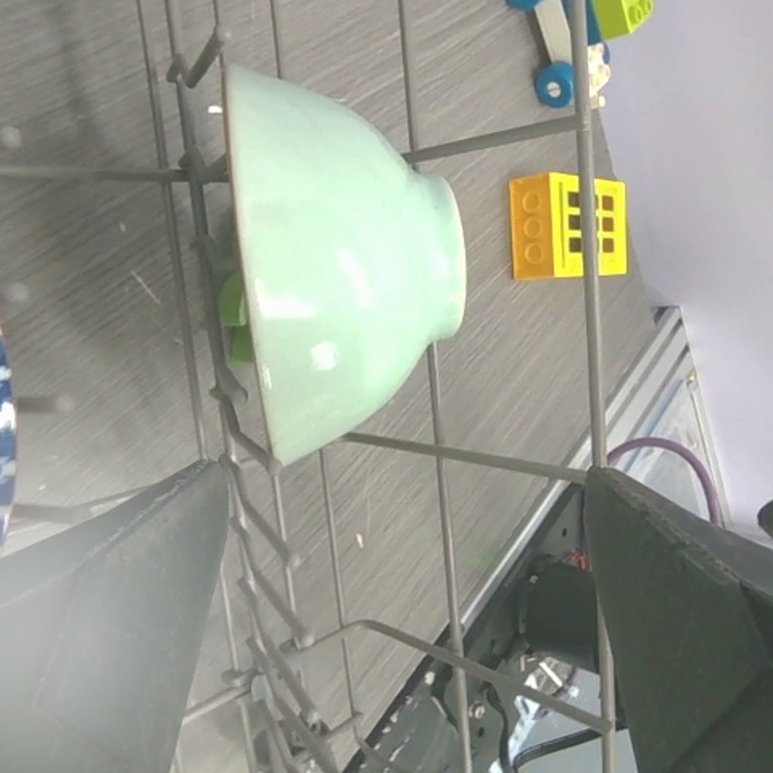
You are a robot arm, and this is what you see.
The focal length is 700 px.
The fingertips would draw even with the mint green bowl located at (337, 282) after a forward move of 5 centimetres.
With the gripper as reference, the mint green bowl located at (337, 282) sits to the left.
